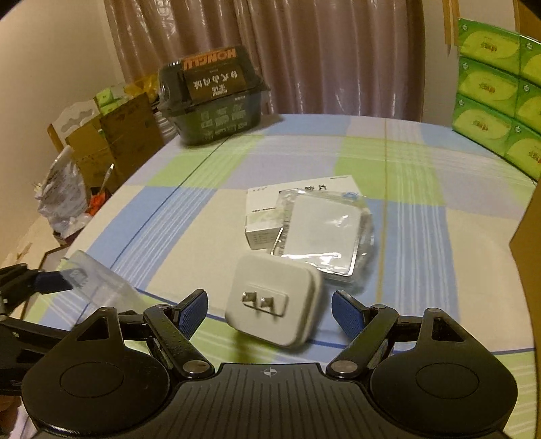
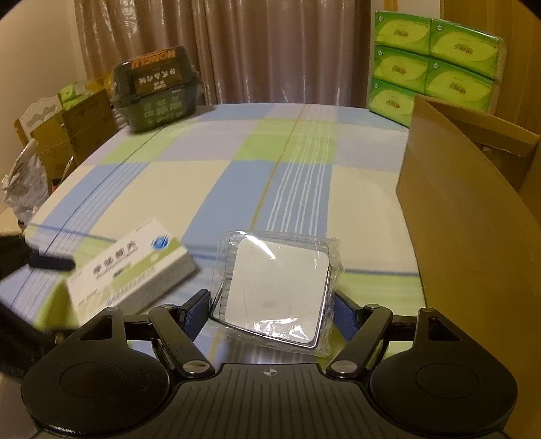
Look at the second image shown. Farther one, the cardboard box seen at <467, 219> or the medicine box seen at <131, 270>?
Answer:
the medicine box
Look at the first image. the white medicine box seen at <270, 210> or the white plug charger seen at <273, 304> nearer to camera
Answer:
the white plug charger
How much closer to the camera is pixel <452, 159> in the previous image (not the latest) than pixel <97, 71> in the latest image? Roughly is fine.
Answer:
34 inches
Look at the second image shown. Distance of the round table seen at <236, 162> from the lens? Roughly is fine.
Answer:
14 inches
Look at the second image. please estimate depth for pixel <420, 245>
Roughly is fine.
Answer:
8 inches
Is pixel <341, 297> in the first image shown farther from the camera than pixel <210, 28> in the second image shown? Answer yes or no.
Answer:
no
